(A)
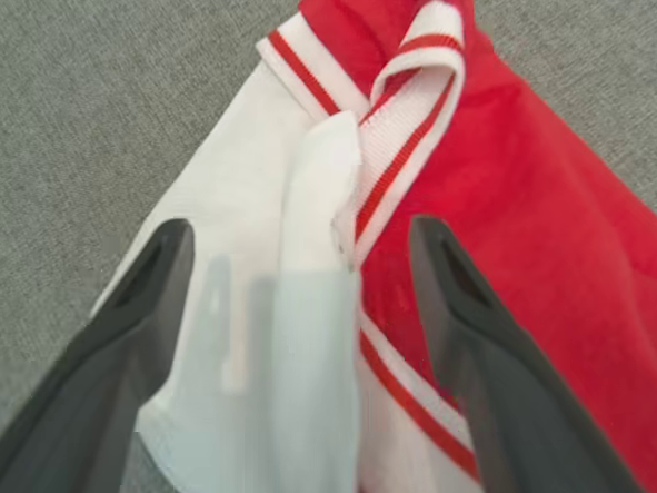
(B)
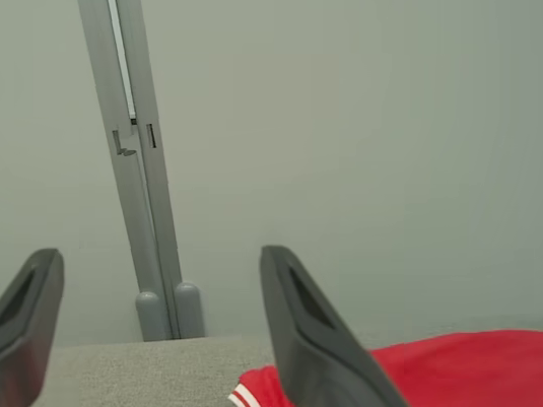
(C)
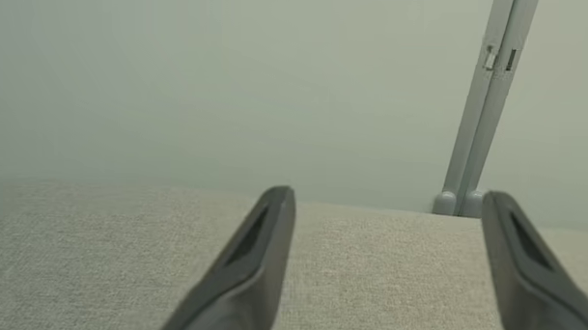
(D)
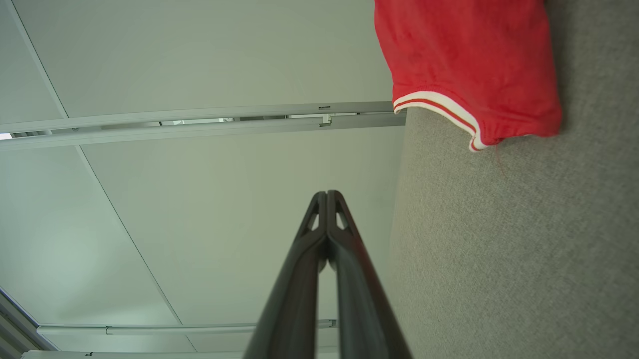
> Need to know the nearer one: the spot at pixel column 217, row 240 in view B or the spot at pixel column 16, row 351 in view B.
the spot at pixel column 16, row 351 in view B
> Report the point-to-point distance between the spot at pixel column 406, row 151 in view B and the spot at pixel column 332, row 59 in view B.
0.133 m
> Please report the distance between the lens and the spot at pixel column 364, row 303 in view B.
0.678 m
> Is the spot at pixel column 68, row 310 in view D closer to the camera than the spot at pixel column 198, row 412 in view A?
no
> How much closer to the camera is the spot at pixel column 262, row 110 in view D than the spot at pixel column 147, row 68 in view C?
0.167 m
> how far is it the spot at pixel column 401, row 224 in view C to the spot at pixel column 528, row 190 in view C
0.493 m
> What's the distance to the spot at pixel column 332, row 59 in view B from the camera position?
0.539 m
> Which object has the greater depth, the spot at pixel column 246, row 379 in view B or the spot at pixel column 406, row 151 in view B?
the spot at pixel column 406, row 151 in view B
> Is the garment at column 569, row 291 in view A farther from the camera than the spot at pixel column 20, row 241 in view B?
no
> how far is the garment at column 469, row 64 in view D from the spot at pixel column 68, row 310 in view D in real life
1.376 m
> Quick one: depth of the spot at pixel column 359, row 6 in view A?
0.145 m
